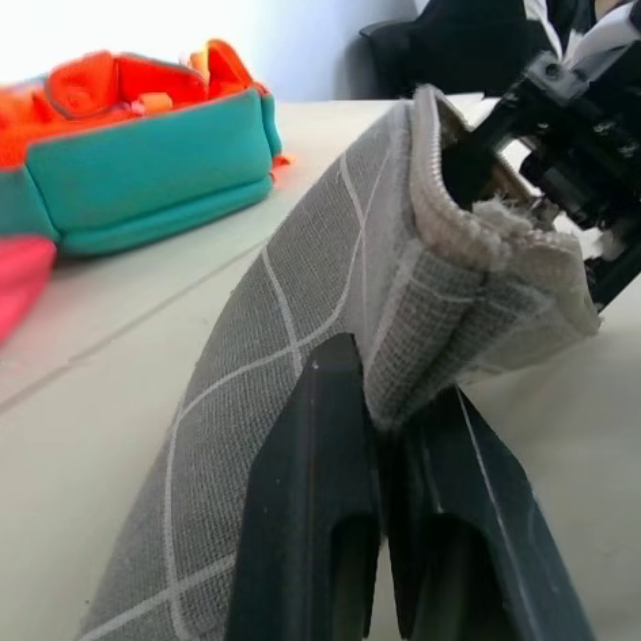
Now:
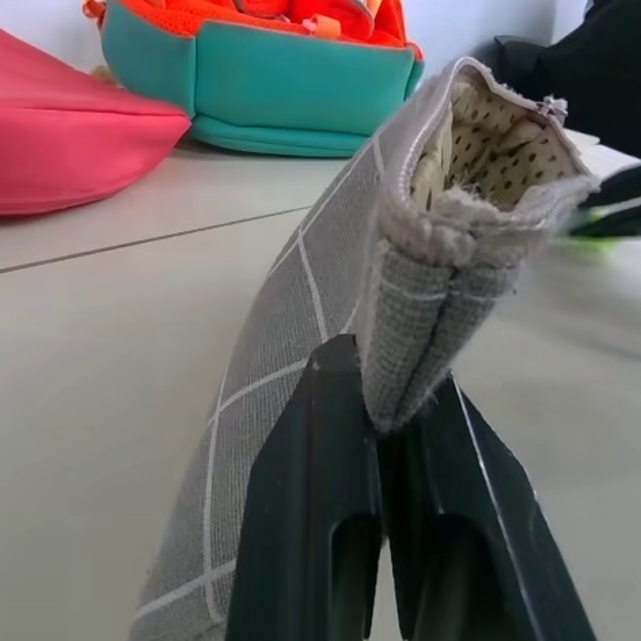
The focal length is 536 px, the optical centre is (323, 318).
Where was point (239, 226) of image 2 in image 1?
[122, 333]
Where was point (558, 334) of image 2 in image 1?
hidden
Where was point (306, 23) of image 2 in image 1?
[134, 108]
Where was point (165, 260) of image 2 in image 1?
[47, 402]
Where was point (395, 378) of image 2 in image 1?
on the gripper
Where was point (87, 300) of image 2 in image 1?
out of view
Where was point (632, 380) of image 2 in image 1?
hidden
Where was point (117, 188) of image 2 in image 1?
out of view
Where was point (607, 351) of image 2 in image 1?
hidden
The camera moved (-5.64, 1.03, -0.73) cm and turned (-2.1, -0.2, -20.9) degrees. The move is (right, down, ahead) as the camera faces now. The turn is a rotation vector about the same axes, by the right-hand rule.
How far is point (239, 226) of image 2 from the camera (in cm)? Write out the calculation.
Same point in image 1: (122, 333)
Lens distortion: small
With the camera's turn undone = (122, 333) rotated by (2.1, 0.2, 20.9) degrees = (135, 241)
Disparity in x = 135 - 239 = -104 px
Pixels from centre = 135 - 323 = -188 px
Depth = (focal length * move right - pixels from centre * move ahead) / disparity = (536 * (-5.64) - (-188) * (-0.73)) / (-104) = (-3023.04 - 137.24) / (-104) = -3160.28 / (-104) = 30.4 cm
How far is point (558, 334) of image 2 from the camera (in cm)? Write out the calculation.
Same point in image 1: hidden, so can't triangulate
Estimated depth ~ 26.5 cm
